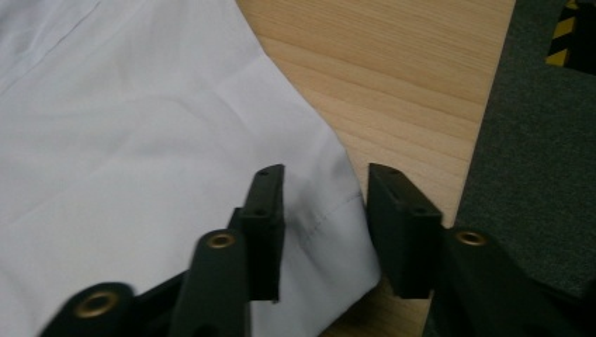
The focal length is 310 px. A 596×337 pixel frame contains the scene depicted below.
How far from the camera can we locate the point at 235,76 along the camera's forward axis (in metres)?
0.142

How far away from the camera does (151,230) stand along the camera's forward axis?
0.111m

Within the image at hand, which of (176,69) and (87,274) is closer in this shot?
(87,274)

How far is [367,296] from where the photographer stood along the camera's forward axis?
9.6 cm

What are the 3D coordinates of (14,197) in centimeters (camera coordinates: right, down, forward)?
(-11.0, 1.1, 11.8)

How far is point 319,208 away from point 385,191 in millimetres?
22

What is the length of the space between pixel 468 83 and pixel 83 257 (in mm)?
171

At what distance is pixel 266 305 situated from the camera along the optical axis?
82 millimetres

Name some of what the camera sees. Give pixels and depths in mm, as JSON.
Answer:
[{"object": "sleeve hem", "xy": [333, 214], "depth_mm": 90}]

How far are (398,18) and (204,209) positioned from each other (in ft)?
0.438

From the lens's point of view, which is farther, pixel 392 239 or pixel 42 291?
pixel 42 291

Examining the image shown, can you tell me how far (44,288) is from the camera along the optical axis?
0.104 meters

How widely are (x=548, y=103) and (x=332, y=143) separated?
3.663ft

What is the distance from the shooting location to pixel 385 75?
0.459 feet

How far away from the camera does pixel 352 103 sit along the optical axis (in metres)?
0.133

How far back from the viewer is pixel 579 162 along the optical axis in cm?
83.6

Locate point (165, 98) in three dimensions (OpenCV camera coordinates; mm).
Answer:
(-60, -31, 138)

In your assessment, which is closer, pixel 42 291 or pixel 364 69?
pixel 42 291
